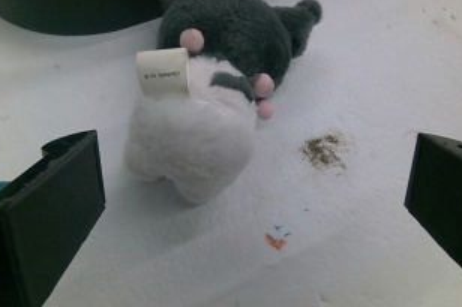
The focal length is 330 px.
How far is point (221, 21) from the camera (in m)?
0.14
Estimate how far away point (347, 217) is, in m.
0.15
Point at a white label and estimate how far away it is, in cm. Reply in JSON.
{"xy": [161, 63], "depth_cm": 10.8}
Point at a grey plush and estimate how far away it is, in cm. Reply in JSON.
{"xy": [255, 33], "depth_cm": 13.8}
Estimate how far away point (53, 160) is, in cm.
7.2
